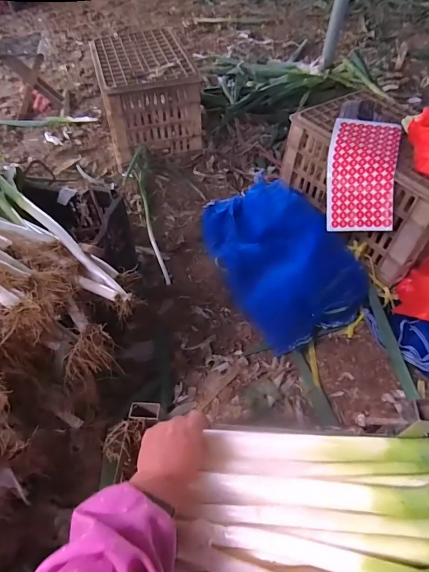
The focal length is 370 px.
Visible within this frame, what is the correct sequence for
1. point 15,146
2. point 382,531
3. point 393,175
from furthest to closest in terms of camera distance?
point 15,146
point 393,175
point 382,531

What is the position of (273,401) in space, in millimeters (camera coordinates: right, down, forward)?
(133, 262, 823)

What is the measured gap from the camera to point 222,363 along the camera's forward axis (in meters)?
0.89

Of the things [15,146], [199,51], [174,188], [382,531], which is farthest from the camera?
[199,51]

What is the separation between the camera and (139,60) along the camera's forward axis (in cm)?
130.8

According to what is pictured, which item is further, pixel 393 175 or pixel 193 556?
pixel 393 175

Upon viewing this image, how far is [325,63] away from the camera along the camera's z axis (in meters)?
1.70

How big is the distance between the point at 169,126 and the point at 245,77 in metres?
0.69

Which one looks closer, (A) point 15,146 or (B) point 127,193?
(B) point 127,193

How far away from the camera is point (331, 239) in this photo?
3.219 feet

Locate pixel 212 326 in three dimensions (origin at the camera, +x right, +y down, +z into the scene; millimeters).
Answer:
(-6, 108, 967)

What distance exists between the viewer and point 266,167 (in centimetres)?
138.1

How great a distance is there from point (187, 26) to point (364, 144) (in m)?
1.91

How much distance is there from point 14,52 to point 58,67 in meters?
0.52

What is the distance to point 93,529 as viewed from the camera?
0.31 metres

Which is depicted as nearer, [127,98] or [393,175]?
[393,175]

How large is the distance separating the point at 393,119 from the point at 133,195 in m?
0.82

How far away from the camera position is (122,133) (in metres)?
1.27

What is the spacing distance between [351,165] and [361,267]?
0.26m

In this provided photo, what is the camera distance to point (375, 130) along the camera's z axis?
3.120 feet

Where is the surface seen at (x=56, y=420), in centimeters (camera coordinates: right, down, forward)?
(-29.3, 24.9, 66.6)

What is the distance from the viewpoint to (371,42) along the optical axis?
2.13 metres

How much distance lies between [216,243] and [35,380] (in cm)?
65.2
